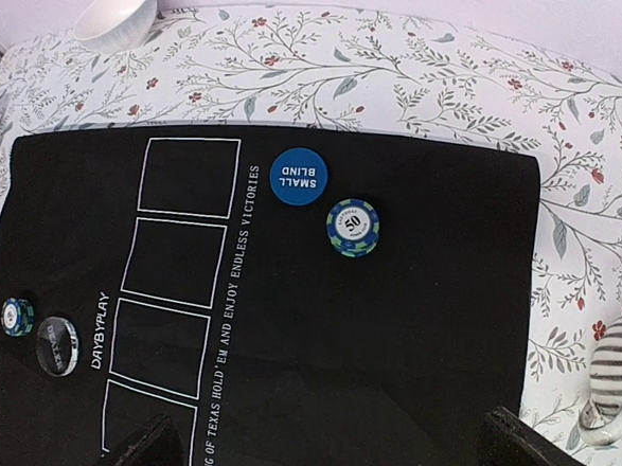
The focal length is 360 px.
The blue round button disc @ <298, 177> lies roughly 9.1 in from the fingertips.
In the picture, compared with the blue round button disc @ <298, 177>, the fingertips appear lower.
